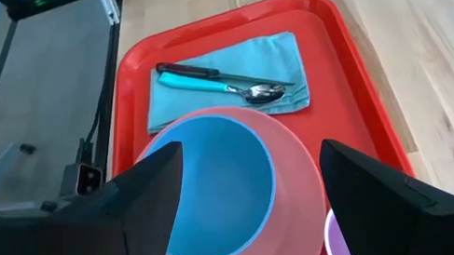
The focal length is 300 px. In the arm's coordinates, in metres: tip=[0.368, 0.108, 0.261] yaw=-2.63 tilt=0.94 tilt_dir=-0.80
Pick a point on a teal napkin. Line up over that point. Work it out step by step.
Teal napkin: pixel (264, 58)
Where the gripper would land: (313, 236)
Gap right in the picture ≈ -0.035 m
Gap up in the picture ≈ 0.239 m
Picture right, in the arm's axes = (cos(yaw), sin(yaw)) = (cos(-2.63), sin(-2.63)) = (-0.872, -0.490)
Picture up, in the arm's axes = (-sin(yaw), cos(yaw)) = (0.490, -0.872)
Move = gap right × picture right + gap up × picture up = -0.035 × (-0.872, -0.490) + 0.239 × (0.490, -0.872) = (0.148, -0.191) m
Target = tip + move = (0.368, 0.108) + (0.148, -0.191) = (0.516, -0.083) m
Length of the move = √(0.148² + (-0.191)²) = 0.242 m
Lined up already (within 0.02 m)? 0.242 ≥ 0.02, so no
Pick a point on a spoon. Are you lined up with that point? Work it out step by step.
Spoon: pixel (261, 94)
Where the gripper would land: (313, 236)
Gap right in the picture ≈ -0.043 m
Gap up in the picture ≈ 0.179 m
Picture right, in the arm's axes = (cos(yaw), sin(yaw)) = (cos(-2.63), sin(-2.63)) = (-0.872, -0.490)
Picture up, in the arm's axes = (-sin(yaw), cos(yaw)) = (0.490, -0.872)
Move = gap right × picture right + gap up × picture up = -0.043 × (-0.872, -0.490) + 0.179 × (0.490, -0.872) = (0.125, -0.135) m
Target = tip + move = (0.368, 0.108) + (0.125, -0.135) = (0.493, -0.027) m
Length of the move = √(0.125² + (-0.135)²) = 0.184 m
Lined up (within 0.02 m)? 0.184 ≥ 0.02, so no
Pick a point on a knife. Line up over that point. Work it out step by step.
Knife: pixel (181, 70)
Where the gripper would land: (313, 236)
Gap right in the picture ≈ -0.163 m
Gap up in the picture ≈ 0.241 m
Picture right, in the arm's axes = (cos(yaw), sin(yaw)) = (cos(-2.63), sin(-2.63)) = (-0.872, -0.490)
Picture up, in the arm's axes = (-sin(yaw), cos(yaw)) = (0.490, -0.872)
Move = gap right × picture right + gap up × picture up = -0.163 × (-0.872, -0.490) + 0.241 × (0.490, -0.872) = (0.260, -0.130) m
Target = tip + move = (0.368, 0.108) + (0.260, -0.130) = (0.628, -0.022) m
Length of the move = √(0.260² + (-0.130)²) = 0.291 m
Lined up already (within 0.02 m)? 0.291 ≥ 0.02, so no
